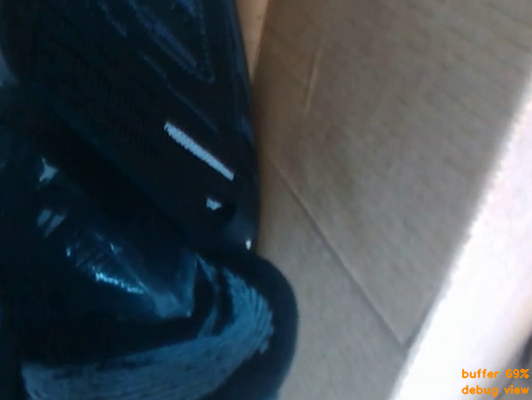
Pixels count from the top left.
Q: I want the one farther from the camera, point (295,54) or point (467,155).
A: point (295,54)
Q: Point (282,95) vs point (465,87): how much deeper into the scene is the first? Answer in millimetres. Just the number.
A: 74
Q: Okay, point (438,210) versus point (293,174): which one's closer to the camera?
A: point (438,210)
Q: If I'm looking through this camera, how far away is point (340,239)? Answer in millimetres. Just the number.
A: 207
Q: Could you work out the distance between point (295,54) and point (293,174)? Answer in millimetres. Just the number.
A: 40
